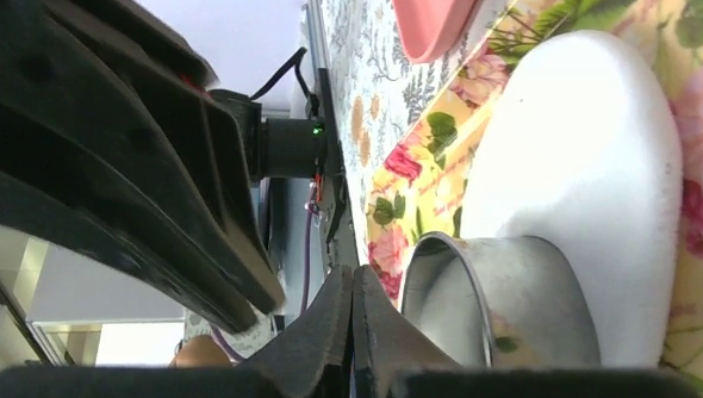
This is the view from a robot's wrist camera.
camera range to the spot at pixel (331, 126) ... 52.9 cm.
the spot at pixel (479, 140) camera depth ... 21.6 cm.
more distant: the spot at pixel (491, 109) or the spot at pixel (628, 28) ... The spot at pixel (491, 109).
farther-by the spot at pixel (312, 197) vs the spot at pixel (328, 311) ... 51.4 cm.
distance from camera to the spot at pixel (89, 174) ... 15.2 cm.
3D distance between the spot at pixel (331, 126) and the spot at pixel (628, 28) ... 40.6 cm.
